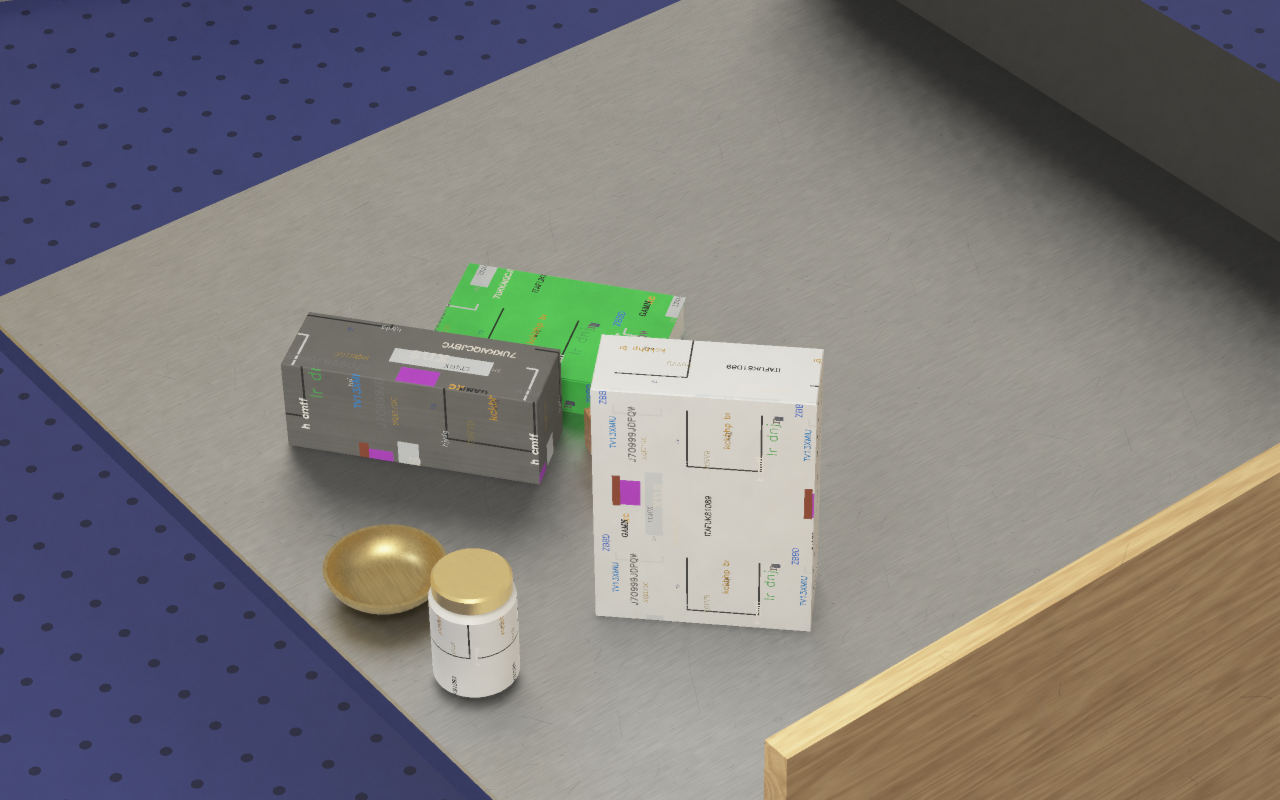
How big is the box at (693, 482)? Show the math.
True span ≈ 16.0 cm
Opposite edges: (592, 479), (819, 486)
Span in pixels = √((819 − 592)² + (486 − 479)²) = 227 px
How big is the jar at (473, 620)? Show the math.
True span ≈ 10.6 cm
Opposite edges: (469, 548), (479, 696)
Span in pixels = √((479 − 469)² + (696 − 548)²) = 148 px
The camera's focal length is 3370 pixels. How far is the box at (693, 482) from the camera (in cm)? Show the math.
Depth = focal length × true span ÷ span in pixels = 3370 × 16.0 ÷ 227 = 237.5 cm
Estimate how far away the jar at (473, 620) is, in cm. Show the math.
Depth = focal length × true span ÷ span in pixels = 3370 × 10.6 ÷ 148 = 241.4 cm
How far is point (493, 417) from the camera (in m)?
2.543
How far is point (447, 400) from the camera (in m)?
2.544
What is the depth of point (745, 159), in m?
2.907
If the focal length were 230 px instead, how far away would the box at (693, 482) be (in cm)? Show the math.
Depth = focal length × true span ÷ span in pixels = 230 × 16.0 ÷ 227 = 16.2 cm
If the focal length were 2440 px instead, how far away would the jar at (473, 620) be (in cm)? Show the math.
Depth = focal length × true span ÷ span in pixels = 2440 × 10.6 ÷ 148 = 174.8 cm
